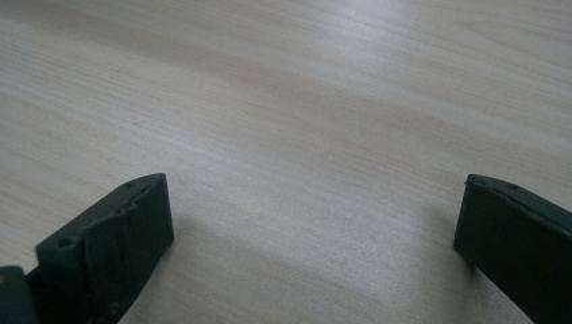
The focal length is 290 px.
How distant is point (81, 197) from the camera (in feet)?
0.354

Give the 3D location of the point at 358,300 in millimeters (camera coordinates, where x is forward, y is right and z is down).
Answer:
(93, 23, 44)

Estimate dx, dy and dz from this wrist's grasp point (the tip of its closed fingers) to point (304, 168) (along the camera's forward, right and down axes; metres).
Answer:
(0.001, -0.002, -0.004)

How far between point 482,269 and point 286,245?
0.188ft

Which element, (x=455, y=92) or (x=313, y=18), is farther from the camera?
(x=313, y=18)

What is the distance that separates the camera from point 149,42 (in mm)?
142

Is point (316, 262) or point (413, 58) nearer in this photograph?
point (316, 262)

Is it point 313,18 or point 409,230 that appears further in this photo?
point 313,18

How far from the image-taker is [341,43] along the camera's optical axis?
142 mm

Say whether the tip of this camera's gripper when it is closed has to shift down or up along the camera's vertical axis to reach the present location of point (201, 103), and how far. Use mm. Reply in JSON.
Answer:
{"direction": "up", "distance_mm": 32}

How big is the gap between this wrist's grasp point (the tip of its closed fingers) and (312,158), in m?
0.008

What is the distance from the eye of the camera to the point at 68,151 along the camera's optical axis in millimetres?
116

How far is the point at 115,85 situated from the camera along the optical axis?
13.1 centimetres

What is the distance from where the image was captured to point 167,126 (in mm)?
121

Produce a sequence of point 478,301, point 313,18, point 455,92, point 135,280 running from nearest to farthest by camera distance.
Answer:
point 135,280
point 478,301
point 455,92
point 313,18

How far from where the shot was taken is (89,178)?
111mm

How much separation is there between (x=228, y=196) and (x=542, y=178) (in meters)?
0.119

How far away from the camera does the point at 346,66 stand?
13.6 cm

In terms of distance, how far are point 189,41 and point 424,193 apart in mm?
126

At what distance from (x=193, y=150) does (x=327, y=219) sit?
2.30 inches

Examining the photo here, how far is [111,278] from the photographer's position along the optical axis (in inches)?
2.24

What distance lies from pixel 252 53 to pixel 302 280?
10.2cm

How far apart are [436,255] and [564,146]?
7.4cm

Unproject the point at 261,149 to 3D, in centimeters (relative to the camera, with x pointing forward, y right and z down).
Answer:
(11.7, -1.0, -0.5)

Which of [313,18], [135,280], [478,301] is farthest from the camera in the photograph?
[313,18]

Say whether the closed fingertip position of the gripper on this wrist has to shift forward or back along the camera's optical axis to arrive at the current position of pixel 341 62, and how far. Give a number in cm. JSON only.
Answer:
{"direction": "forward", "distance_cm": 2.4}

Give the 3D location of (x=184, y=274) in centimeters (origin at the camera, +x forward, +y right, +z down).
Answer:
(9.7, -3.4, 3.7)
